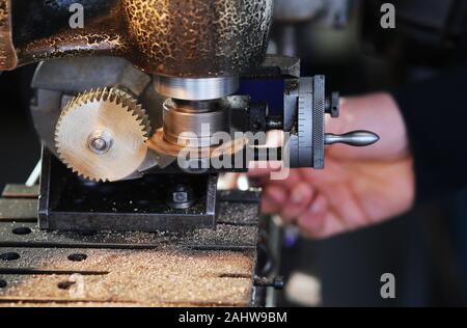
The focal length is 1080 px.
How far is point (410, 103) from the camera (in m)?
1.18
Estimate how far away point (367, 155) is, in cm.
121.4
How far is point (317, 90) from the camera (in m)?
0.83
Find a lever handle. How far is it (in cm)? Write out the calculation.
Pixel: (353, 138)
Edges: (325, 138), (379, 138)
Apparent span = 379 − 325 = 54 px
Actual span ≈ 4.2 cm
Depth = focal length × actual span ÷ apparent span = 1080 × 4.2 ÷ 54 = 84.0 cm
